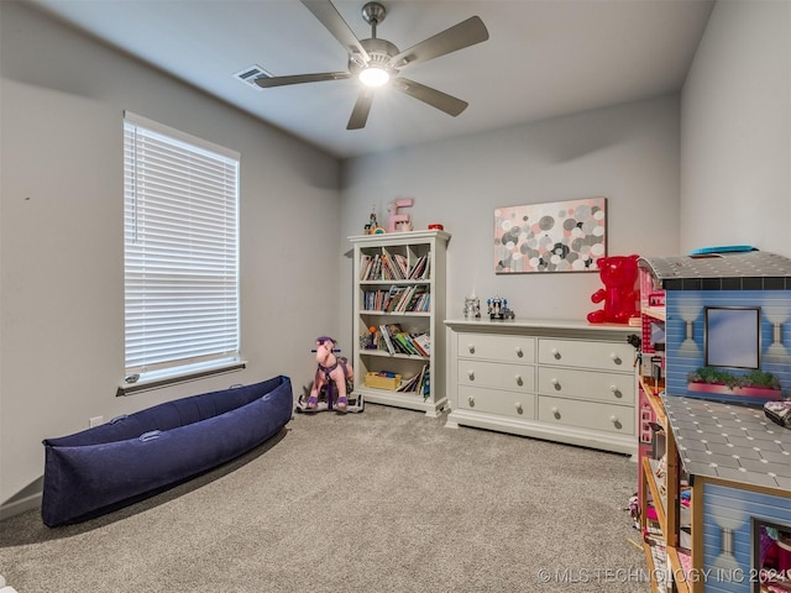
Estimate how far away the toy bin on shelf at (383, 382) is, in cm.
356.4
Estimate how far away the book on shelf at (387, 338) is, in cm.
354.5
